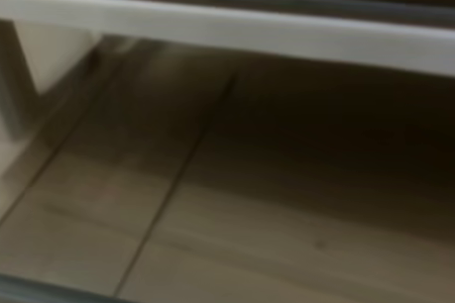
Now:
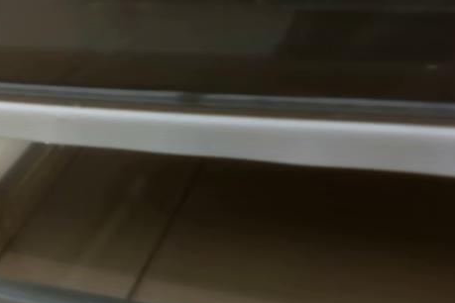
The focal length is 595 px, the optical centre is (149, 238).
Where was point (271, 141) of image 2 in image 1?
[273, 34]
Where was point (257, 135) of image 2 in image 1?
[262, 28]
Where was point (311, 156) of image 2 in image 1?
[304, 49]
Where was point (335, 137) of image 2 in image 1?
[324, 32]
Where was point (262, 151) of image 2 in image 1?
[265, 44]
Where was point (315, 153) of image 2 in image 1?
[308, 47]
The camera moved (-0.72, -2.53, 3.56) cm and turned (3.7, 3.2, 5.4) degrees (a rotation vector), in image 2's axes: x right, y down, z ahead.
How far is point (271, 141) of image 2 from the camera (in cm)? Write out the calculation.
Match in image 1: (273, 34)
Lens distortion: small
With the camera's turn undone = (273, 34) rotated by (-3.7, -3.2, -5.4) degrees = (219, 69)
Shift in y = 69 − 141 = -72 px
Pixels from centre = 69 − 238 = -169 px
Depth = (focal length × move down − pixels from centre × move ahead) / shift = (595 × (-2.53) − (-169) × 3.56) / (-72) = (-1505.35 − (-601.64)) / (-72) = -903.71 / (-72) = 12.6 cm
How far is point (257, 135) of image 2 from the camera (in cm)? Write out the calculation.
Match in image 1: (262, 28)
Lens distortion: small
With the camera's turn undone = (262, 28) rotated by (-3.7, -3.2, -5.4) degrees = (208, 64)
Shift in y = 64 − 135 = -71 px
Pixels from centre = 64 − 238 = -174 px
Depth = (focal length × move down − pixels from centre × move ahead) / shift = (595 × (-2.53) − (-174) × 3.56) / (-71) = (-1505.35 − (-619.44)) / (-71) = -885.91 / (-71) = 12.5 cm
